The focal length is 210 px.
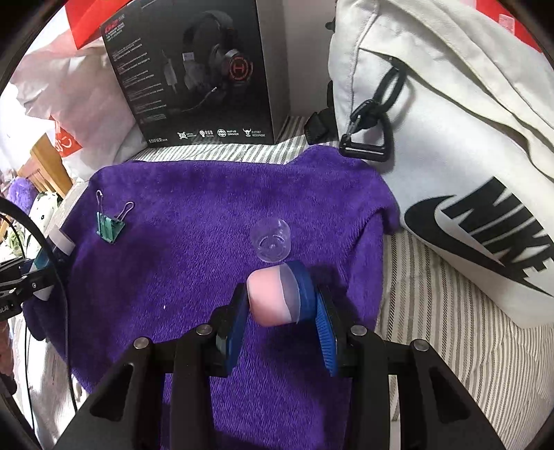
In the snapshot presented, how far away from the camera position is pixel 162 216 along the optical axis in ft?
0.598

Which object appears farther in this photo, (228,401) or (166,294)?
(166,294)

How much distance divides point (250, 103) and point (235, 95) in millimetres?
19

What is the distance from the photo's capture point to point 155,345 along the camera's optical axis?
0.066 m

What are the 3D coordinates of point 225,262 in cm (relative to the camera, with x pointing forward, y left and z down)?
(15.0, 4.0, 2.0)

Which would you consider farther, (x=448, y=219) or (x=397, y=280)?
(x=397, y=280)

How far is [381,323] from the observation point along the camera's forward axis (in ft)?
0.402

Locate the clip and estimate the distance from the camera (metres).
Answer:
(110,227), 0.164 metres

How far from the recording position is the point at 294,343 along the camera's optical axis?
4.59 inches

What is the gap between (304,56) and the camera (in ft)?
0.648

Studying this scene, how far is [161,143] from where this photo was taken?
0.261m

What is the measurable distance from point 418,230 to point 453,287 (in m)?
0.060

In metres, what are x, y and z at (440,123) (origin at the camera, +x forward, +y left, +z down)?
(0.076, -0.083, -0.058)

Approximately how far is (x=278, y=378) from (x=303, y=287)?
0.058 m

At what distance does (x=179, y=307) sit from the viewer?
0.439 feet

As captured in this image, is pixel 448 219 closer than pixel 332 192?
Yes

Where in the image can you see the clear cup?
(271, 240)

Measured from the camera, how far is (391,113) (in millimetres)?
91

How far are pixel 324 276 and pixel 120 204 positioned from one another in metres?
0.238
